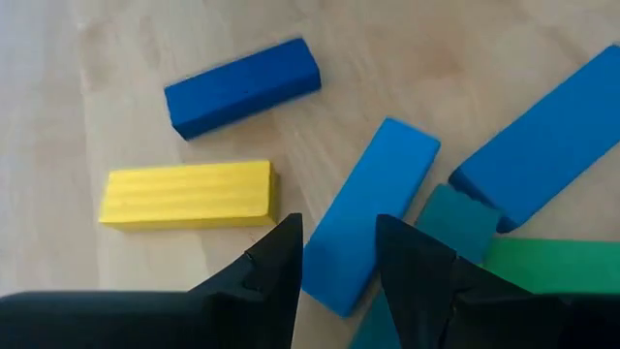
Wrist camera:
Q: Check whether the distance from the camera to the yellow bar at <189, 194> exceeds 2.1 inches. Return JSON.
A: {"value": true}
Q: Check whether the distance from the camera to the dark blue bar at <242, 87> exceeds 3 inches. Return JSON.
A: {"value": true}
Q: Check whether the distance from the camera to the light blue bar at <333, 281> exceeds 2 inches. Return JSON.
A: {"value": true}
Q: Check whether the distance from the camera to the spot at <418, 241> exceeds 7 inches. Return JSON.
A: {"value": false}
Q: Check whether the distance from the camera to the spot at <220, 205> exceeds 3 inches. Return JSON.
A: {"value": true}
Q: Check whether the distance from the camera to the spot at <48, 282> exceeds 10 inches. Return JSON.
A: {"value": false}
